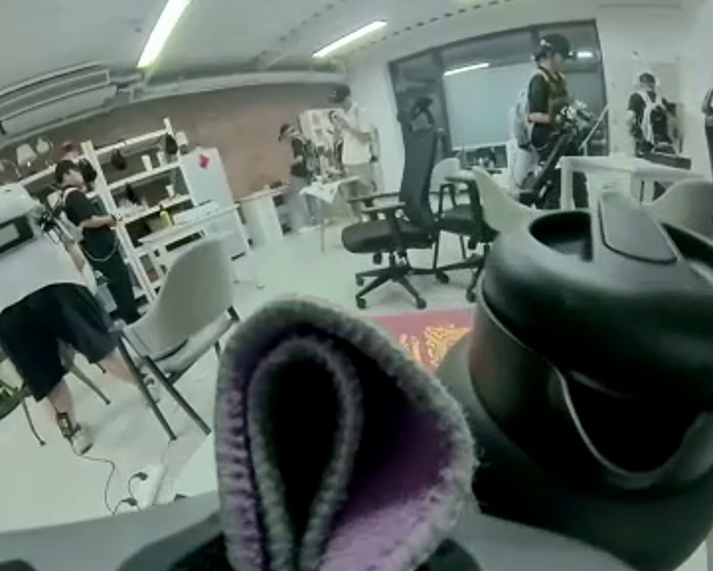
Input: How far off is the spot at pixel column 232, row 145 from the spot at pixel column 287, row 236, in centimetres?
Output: 164.3 centimetres
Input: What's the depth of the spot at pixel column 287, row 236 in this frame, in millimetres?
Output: 4443 millimetres
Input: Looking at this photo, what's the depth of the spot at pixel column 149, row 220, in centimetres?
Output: 311.1 centimetres
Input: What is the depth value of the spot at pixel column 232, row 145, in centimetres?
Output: 415.7 centimetres
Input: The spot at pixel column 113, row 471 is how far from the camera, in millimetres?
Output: 933 millimetres
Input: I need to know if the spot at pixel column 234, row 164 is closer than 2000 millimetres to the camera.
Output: no
